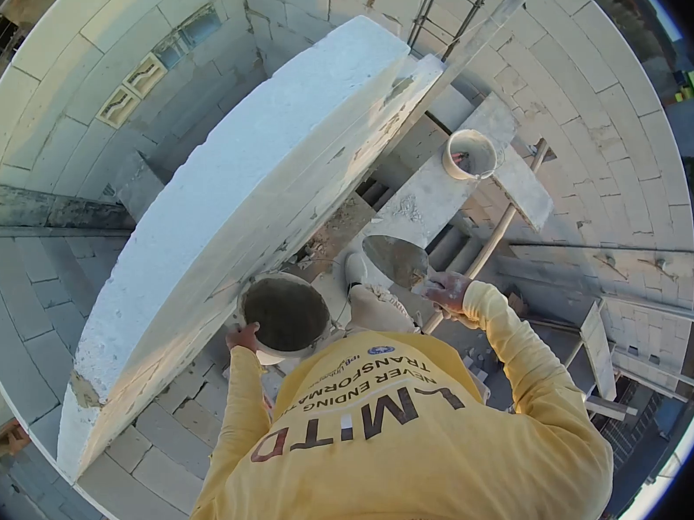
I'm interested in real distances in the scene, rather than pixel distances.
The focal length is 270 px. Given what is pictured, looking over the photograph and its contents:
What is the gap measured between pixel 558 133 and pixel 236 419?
2.023 meters

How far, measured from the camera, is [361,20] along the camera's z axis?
8.46 inches

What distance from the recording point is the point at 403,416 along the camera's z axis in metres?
0.209

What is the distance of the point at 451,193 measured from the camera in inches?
51.86

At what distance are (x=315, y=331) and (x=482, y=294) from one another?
0.560 metres

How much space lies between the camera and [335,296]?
128.8 cm

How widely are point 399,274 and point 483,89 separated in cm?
164.7

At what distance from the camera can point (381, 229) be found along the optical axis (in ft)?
4.360

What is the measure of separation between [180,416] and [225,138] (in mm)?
1195

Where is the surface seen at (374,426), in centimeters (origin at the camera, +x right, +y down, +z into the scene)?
(2.8, 15.3, 21.4)

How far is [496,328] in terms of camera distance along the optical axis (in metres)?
0.370

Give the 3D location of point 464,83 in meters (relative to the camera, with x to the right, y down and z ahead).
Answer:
(0.824, -1.177, 1.416)

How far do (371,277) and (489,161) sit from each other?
0.862 m

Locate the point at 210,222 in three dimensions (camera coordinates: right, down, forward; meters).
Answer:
(-0.120, -0.033, 0.215)

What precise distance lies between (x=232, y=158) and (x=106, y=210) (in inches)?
69.98

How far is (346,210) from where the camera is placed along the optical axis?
10.232 feet

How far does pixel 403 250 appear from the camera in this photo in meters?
0.561

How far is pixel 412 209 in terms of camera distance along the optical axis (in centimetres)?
132.4
